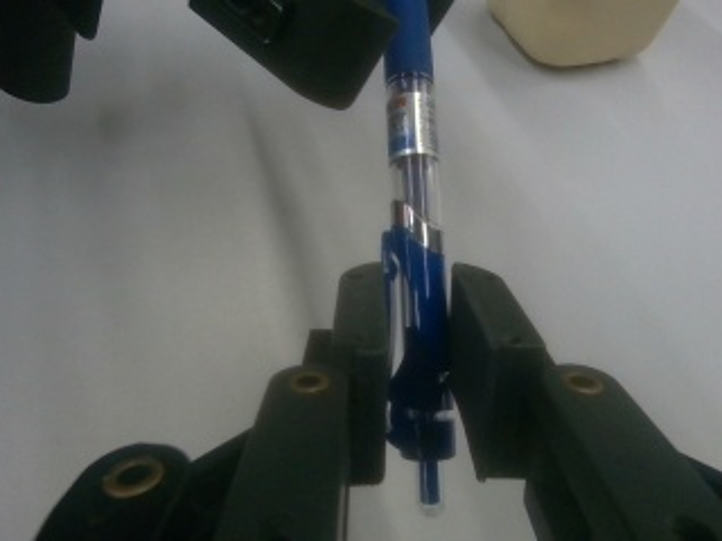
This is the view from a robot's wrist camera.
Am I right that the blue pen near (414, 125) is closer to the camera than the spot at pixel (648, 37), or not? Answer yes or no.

yes

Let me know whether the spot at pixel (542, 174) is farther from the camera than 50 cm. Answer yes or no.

no

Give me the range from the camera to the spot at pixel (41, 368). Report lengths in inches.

6.2 in

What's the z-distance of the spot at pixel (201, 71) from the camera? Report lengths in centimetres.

24.5 cm

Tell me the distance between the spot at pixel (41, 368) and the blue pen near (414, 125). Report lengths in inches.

5.6 in

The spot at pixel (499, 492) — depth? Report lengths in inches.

5.9 in

